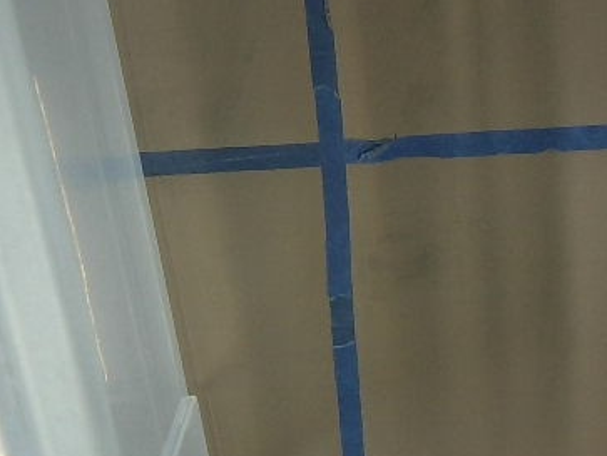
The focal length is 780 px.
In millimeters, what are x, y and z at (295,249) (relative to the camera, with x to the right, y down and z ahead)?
(-3, 9, 322)

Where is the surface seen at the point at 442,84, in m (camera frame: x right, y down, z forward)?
(0.053, -0.056, 0.296)

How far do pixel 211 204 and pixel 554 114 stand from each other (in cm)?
14.1

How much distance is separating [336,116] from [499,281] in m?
0.097

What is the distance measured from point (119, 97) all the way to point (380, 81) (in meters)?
0.100

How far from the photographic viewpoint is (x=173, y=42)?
0.300 meters

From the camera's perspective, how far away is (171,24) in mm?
298

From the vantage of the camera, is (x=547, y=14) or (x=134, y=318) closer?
(x=547, y=14)

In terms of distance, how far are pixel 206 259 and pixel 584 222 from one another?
0.511 ft

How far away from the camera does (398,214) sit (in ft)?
1.030

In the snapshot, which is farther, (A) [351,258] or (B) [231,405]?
(B) [231,405]

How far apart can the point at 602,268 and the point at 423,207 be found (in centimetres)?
7.9

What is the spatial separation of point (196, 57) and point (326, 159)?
0.207 ft

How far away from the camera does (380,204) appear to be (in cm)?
31.3

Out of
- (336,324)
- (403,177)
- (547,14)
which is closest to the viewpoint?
(547,14)

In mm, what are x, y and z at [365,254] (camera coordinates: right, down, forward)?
(26, 11, 320)

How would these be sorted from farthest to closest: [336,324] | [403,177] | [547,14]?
1. [336,324]
2. [403,177]
3. [547,14]

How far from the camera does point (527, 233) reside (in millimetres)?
312

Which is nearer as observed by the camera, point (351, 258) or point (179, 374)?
point (351, 258)

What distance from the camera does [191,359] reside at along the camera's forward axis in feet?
1.119

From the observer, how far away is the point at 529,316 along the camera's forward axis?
32.3 centimetres

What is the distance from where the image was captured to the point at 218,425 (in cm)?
35.1

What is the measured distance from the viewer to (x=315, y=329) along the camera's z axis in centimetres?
33.3
